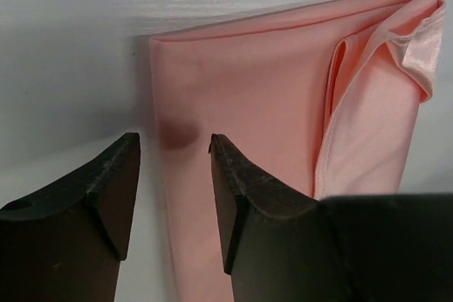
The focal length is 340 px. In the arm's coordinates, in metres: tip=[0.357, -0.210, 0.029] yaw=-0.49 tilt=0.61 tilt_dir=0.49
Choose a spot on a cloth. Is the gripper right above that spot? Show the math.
Cloth: pixel (317, 88)
Spot straight below the gripper: (162, 123)
Error right in the picture ≈ 0.092 m
Error up in the picture ≈ 0.005 m
Picture right, in the arm's axes = (cos(yaw), sin(yaw)) = (cos(-0.49), sin(-0.49)) = (0.882, -0.471)
Picture up, in the arm's axes = (-sin(yaw), cos(yaw)) = (0.471, 0.882)
Move = error right * picture right + error up * picture up = 0.092 * (0.882, -0.471) + 0.005 * (0.471, 0.882) = (0.083, -0.039) m
Goal = tip + move = (0.357, -0.210) + (0.083, -0.039) = (0.440, -0.249) m
Distance to move = sqrt(0.083^2 + (-0.039)^2) = 0.092 m
Lined up (within 0.02 m)? 0.092 >= 0.02, so no
